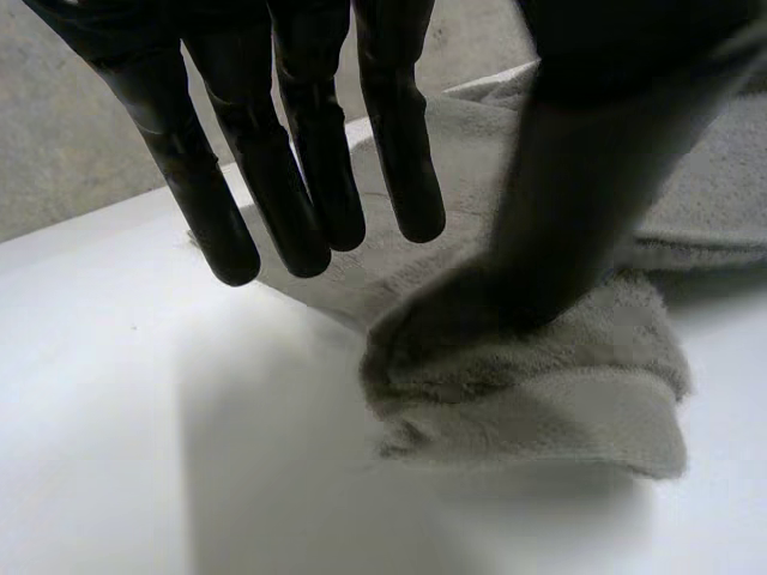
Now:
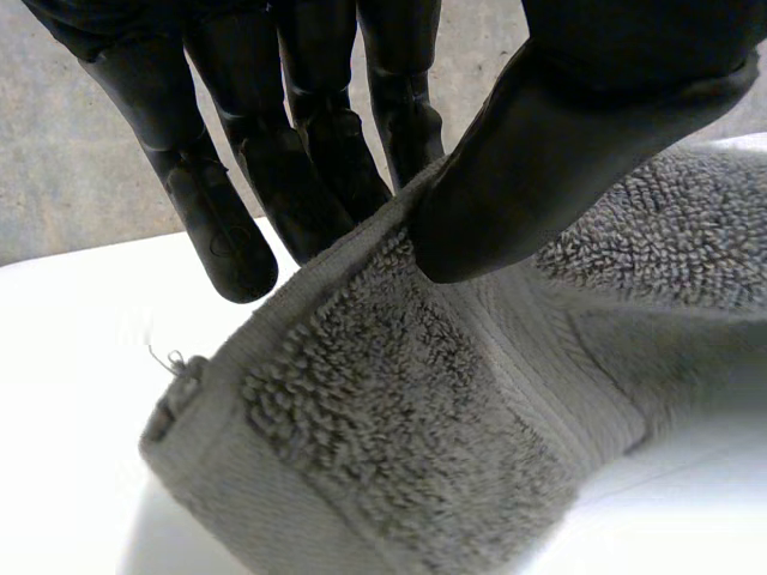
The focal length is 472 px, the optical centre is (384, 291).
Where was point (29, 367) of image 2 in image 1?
out of view
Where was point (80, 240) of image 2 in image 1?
out of view
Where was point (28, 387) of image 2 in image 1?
out of view
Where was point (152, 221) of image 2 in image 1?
[24, 215]
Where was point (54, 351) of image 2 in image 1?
out of view
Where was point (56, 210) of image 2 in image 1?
out of view
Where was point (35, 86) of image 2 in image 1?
out of view
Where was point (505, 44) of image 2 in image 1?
out of view
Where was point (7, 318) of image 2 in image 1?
out of view
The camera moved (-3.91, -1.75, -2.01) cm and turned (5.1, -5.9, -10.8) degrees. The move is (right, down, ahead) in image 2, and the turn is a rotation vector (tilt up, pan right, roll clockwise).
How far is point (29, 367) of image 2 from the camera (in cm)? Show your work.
Same point in image 1: out of view, so can't triangulate
Depth by eye ≈ 32.7 cm
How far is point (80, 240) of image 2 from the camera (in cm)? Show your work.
Same point in image 1: out of view, so can't triangulate
Depth by eye ≈ 58.4 cm
